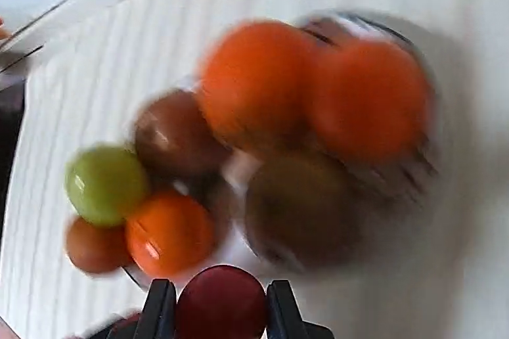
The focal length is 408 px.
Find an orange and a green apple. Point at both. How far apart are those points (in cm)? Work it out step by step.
Orange: at (170, 232), depth: about 26.4 cm
Green apple: at (107, 186), depth: about 25.3 cm
Gap in the image plane: about 4.9 cm
Depth gap = 26.4 - 25.3 = 1.1 cm
Total distance = sqrt(gap in the image plane^2 + depth gap^2) = sqrt(4.9^2 + 1.1^2) = 5.0 cm
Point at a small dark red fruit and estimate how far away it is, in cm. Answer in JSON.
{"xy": [221, 314], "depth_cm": 11.2}
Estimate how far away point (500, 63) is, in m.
0.195
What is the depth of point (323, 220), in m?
0.192
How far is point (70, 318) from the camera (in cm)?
44.4
